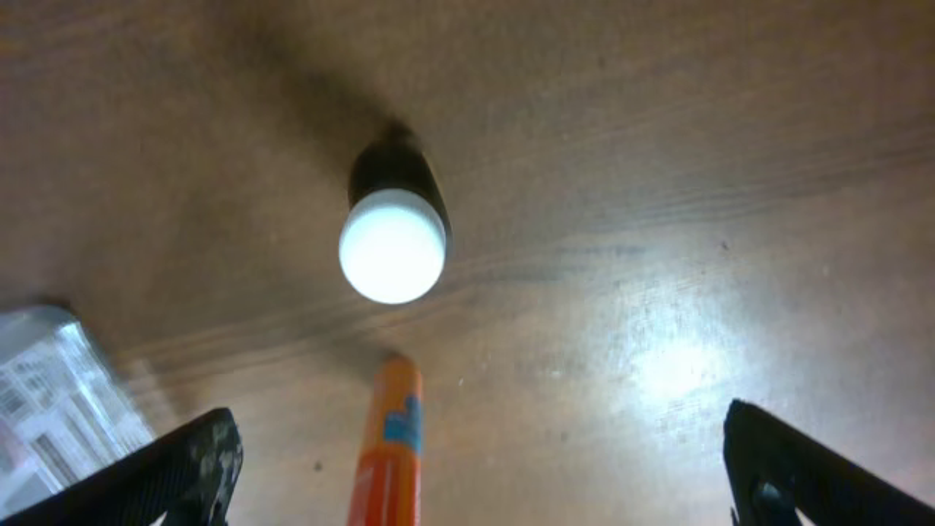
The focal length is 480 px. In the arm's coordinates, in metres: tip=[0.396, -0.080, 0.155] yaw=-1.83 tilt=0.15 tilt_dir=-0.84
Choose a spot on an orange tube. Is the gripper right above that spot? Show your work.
Orange tube: at (384, 501)
Where the gripper would land: (439, 237)
Error right in the picture ≈ -0.024 m
Error up in the picture ≈ -0.076 m
Picture right, in the arm's axes = (cos(yaw), sin(yaw)) = (cos(-1.83), sin(-1.83)) = (-0.256, -0.967)
Picture up, in the arm's axes = (-sin(yaw), cos(yaw)) = (0.967, -0.256)
Move = error right * picture right + error up * picture up = -0.024 * (-0.256, -0.967) + (-0.076) * (0.967, -0.256) = (-0.067, 0.043) m
Target = tip + move = (0.396, -0.080) + (-0.067, 0.043) = (0.329, -0.037) m
Length of the move = sqrt((-0.067)^2 + 0.043^2) = 0.080 m
Lined up (within 0.02 m)? 0.080 >= 0.02, so no
